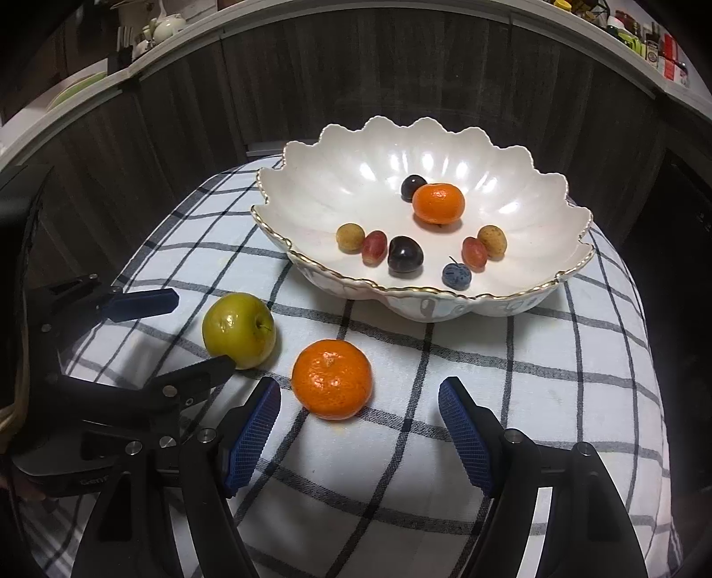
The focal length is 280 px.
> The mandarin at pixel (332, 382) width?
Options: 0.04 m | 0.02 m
0.04 m
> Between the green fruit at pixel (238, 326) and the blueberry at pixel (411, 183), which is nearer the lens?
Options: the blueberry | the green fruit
the green fruit
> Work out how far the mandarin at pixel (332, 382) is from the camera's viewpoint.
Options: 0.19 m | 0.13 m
0.13 m
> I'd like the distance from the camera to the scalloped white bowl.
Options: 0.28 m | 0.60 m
0.28 m
